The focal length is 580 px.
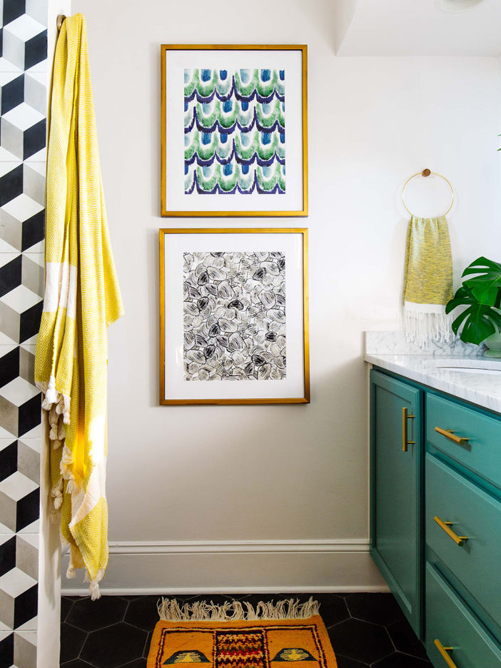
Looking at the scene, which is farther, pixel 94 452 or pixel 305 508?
pixel 305 508

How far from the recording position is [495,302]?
217cm

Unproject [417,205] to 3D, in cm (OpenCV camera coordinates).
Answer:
(70, -54, 239)

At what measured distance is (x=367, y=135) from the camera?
93.2 inches

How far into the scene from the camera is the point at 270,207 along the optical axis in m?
2.34

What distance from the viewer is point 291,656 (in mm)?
1960

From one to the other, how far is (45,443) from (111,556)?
121 cm

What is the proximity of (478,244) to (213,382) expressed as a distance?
1.25 m

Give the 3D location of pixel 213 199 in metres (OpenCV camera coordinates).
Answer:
(-0.15, -0.55, 2.32)

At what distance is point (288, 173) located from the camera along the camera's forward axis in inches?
92.0

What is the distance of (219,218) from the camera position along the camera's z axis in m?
2.34

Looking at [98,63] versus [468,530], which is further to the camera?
[98,63]

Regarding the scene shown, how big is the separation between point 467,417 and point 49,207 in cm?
110

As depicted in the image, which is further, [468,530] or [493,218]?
[493,218]

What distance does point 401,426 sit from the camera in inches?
76.3

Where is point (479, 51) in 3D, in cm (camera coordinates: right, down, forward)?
(95, -117, 231)

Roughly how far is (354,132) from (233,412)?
50.1 inches

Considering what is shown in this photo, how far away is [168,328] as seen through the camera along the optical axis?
2.35 meters

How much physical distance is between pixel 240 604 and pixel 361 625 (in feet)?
1.51

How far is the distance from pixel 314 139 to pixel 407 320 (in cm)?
85

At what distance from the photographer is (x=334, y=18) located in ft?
7.63
